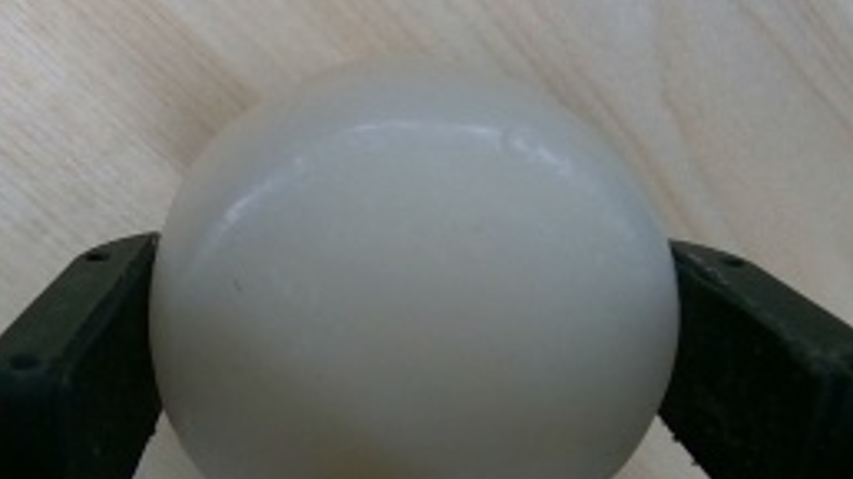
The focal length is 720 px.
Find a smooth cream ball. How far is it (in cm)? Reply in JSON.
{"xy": [414, 282], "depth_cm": 7.2}
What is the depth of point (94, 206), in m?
0.135
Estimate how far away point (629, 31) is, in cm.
13.1
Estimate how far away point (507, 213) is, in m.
0.071
